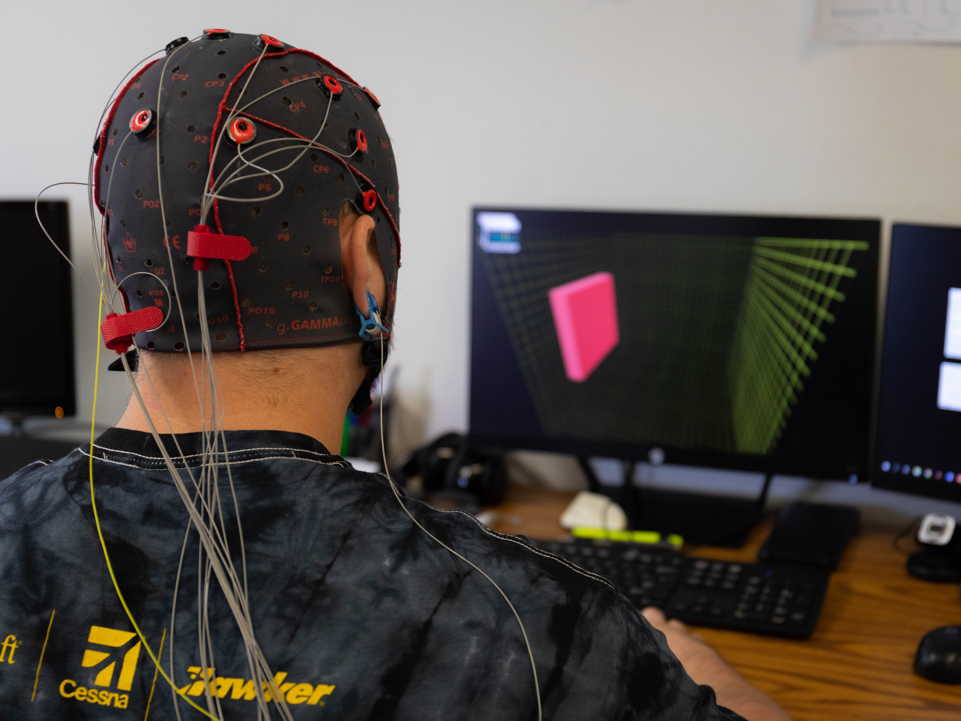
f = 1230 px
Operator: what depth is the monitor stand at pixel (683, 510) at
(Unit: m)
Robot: 1.476 metres
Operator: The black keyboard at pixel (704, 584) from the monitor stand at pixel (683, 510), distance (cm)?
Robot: 21.0 centimetres
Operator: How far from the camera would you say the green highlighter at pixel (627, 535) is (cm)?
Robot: 140.2 centimetres
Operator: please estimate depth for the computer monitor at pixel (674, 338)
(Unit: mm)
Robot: 1422 millimetres
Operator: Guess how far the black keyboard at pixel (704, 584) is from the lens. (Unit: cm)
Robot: 127.3 centimetres
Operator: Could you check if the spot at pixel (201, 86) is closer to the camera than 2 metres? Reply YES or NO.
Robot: YES
